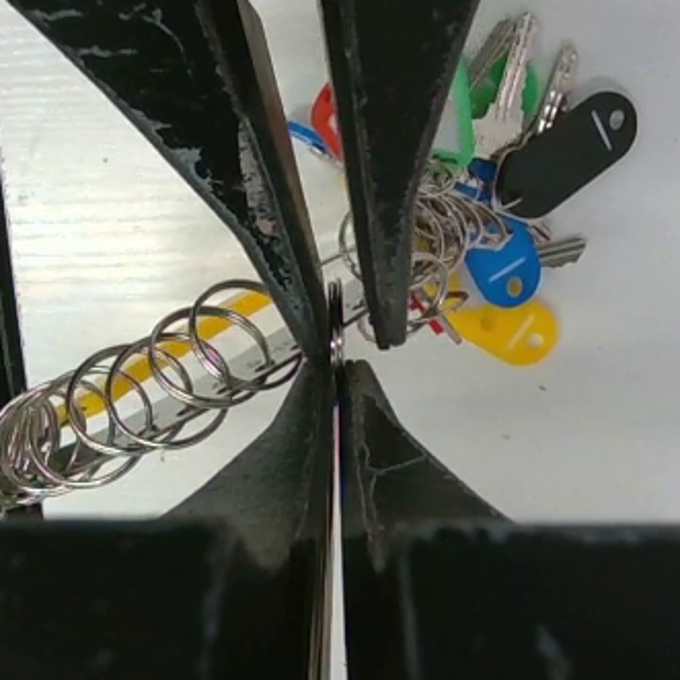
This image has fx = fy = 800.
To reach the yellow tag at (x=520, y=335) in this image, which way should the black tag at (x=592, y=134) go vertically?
down
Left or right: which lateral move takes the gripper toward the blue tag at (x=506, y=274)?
right
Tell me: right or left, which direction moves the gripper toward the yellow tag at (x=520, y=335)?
right
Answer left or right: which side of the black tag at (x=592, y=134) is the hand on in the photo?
left
